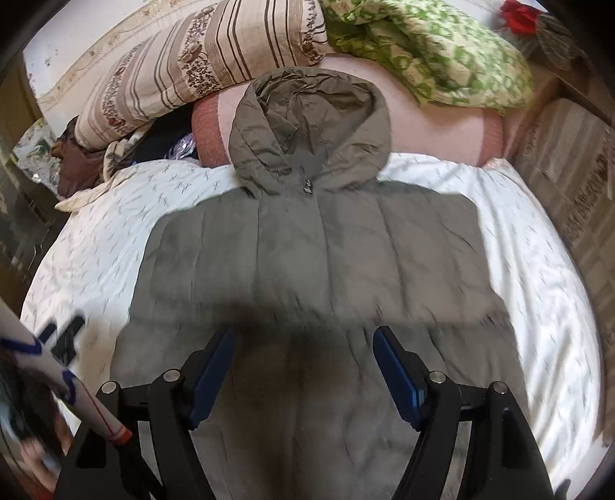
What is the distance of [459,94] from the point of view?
0.277 metres

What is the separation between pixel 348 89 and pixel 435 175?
0.771ft

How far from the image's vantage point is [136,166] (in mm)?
486

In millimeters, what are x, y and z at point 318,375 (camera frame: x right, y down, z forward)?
(13, 103, 205)

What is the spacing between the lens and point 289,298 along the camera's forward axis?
0.215 m

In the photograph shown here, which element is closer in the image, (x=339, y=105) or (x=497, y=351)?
(x=497, y=351)

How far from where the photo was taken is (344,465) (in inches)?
5.77

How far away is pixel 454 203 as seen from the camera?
26.0 cm

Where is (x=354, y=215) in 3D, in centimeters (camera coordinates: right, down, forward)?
(5.5, -5.4, 25.4)

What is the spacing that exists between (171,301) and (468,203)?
0.407 metres

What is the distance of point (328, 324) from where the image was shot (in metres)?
0.238

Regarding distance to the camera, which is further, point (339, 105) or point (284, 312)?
point (339, 105)

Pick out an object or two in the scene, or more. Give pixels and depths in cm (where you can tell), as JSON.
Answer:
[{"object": "olive padded jacket", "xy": [315, 277], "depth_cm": 22.1}, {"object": "bed", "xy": [537, 292]}]

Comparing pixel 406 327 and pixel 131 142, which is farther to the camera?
pixel 131 142

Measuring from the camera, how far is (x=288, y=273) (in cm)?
22.3

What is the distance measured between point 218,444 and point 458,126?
2.218ft

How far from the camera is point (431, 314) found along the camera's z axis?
199 mm

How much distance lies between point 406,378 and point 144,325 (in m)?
0.299
